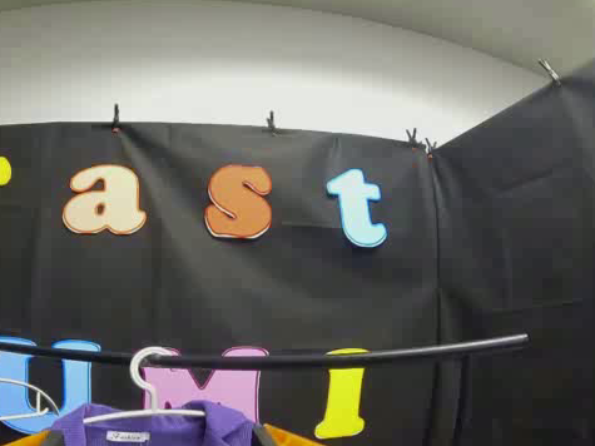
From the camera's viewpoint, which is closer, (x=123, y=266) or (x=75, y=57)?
(x=123, y=266)

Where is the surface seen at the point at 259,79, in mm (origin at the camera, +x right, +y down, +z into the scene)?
(-146, -837, 1958)

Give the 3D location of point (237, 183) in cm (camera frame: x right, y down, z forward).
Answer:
(-17.5, -13.2, 117.5)

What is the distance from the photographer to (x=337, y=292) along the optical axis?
1.14 metres

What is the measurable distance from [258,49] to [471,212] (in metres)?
1.50

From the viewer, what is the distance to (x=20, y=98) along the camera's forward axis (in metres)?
1.47

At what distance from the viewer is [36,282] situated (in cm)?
83.8

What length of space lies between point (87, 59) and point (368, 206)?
1582 millimetres

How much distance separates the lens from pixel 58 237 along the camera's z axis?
2.976 feet

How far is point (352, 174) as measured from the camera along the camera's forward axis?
1.35 metres

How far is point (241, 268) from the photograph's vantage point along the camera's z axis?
1.06m

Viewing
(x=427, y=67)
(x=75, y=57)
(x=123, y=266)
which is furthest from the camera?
(x=427, y=67)

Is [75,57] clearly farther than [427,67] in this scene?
No

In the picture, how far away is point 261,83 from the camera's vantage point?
76.71 inches

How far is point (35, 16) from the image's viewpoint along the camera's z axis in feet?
5.63

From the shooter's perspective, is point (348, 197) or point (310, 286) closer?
point (310, 286)

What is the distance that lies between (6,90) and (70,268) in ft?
4.31

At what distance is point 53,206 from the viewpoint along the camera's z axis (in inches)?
36.78

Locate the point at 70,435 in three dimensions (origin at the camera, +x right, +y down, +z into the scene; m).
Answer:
(-0.231, 0.273, 0.333)

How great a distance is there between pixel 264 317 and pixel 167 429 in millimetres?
606

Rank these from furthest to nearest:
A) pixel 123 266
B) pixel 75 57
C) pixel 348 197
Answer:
pixel 75 57 → pixel 348 197 → pixel 123 266

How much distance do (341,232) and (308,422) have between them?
0.63 meters

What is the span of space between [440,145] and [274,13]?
1.53 metres
